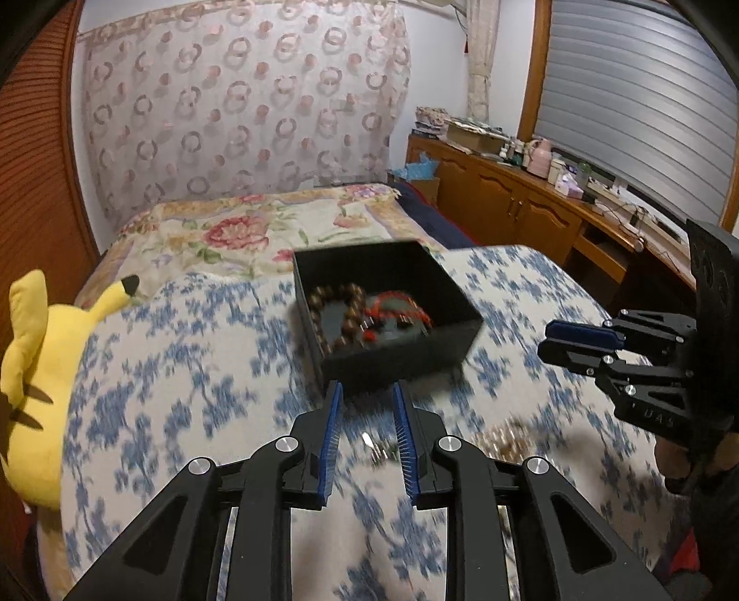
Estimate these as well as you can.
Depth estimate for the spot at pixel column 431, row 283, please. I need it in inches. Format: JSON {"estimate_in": 10.9}
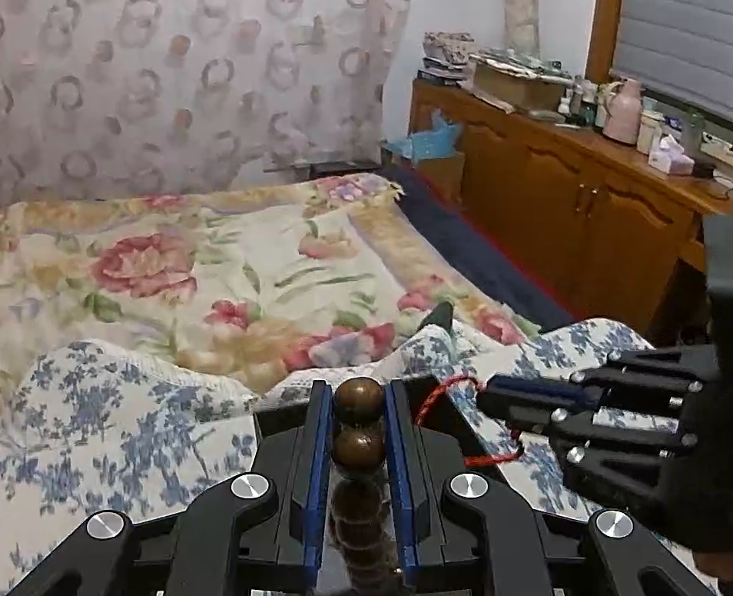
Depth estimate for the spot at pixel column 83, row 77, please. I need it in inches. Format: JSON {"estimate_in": 58.8}
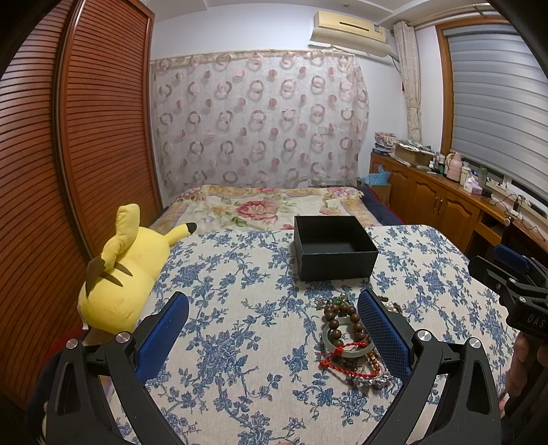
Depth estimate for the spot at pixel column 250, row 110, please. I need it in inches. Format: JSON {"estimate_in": 72.7}
